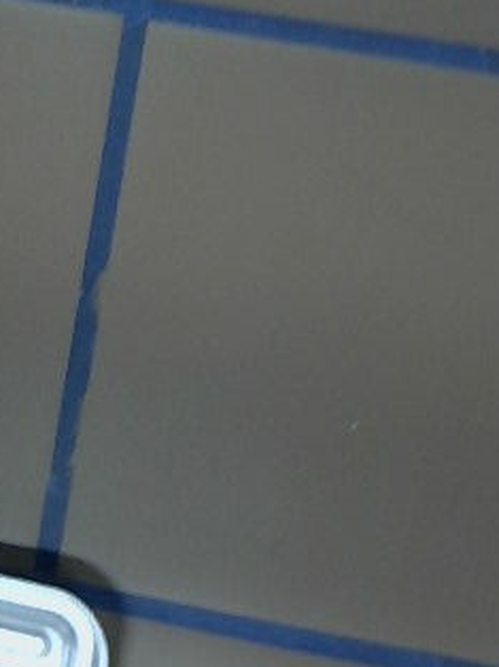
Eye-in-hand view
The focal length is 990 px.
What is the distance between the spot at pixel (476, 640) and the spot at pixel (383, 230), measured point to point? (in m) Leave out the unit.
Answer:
0.166
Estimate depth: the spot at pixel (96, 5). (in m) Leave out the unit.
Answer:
0.390
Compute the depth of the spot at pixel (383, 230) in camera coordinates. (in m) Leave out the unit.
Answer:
0.389
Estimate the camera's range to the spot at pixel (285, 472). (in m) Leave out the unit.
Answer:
0.399
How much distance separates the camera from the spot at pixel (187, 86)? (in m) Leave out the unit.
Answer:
0.390
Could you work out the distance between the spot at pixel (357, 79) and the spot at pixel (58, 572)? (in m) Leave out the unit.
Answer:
0.233
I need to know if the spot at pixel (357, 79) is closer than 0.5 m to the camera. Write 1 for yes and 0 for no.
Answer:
1
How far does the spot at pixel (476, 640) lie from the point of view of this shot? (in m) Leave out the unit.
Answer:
0.399
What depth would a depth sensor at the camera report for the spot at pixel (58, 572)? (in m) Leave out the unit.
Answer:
0.408
